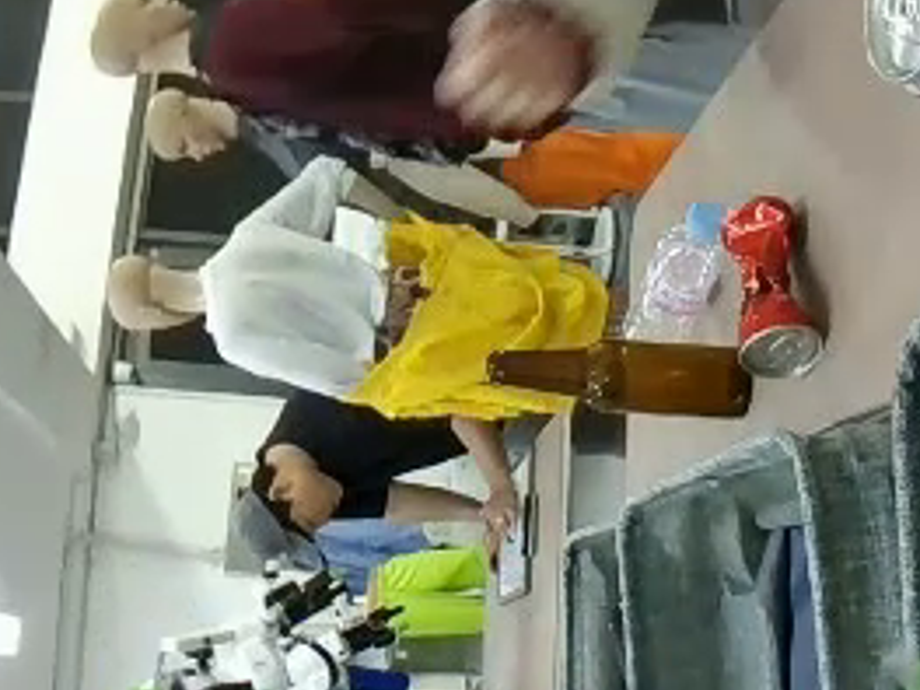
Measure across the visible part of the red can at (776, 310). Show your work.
Actual size ≈ 12.0 cm
Endpoints: (762, 197), (785, 377)
Apparent size = sqrt((785 - 762)^2 + (377 - 197)^2) = 181 px
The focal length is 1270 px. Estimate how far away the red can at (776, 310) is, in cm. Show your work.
Distance = focal length * actual size / apparent size = 1270 * 12.0 / 181 = 84.2 cm
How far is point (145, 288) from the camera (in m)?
2.761
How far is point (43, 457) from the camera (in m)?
4.953
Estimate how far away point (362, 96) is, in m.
2.199
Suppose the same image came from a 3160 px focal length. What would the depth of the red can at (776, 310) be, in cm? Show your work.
Distance = focal length * actual size / apparent size = 3160 * 12.0 / 181 = 209.5 cm
